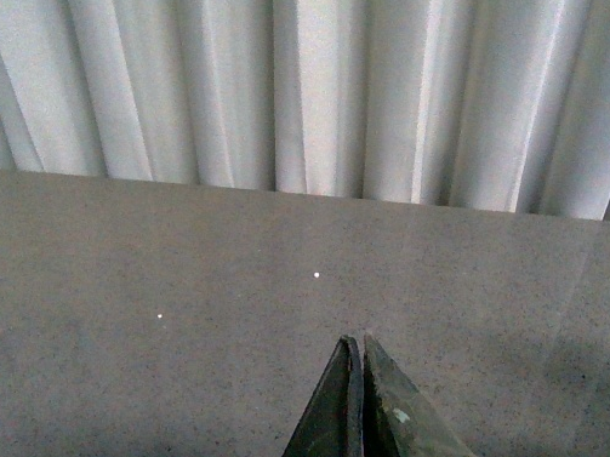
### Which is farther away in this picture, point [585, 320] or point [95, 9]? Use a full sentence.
Comparing point [585, 320] with point [95, 9], the object at greater depth is point [95, 9].

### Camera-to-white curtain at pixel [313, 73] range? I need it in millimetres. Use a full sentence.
The range from the camera to the white curtain at pixel [313, 73] is 608 mm.

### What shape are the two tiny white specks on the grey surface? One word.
Round

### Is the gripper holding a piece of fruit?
No, there is no fruit in the gripper.

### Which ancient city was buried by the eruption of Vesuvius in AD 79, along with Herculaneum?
Pompeii was buried by that eruption along with Herculaneum.

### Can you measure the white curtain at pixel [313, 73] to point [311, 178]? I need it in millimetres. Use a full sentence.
The segment joining the white curtain at pixel [313, 73] and point [311, 178] has a length of 141 mm.

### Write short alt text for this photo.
A dark gripper points over a nearly bare grey surface with a pale, pleated curtain-like backdrop behind it.

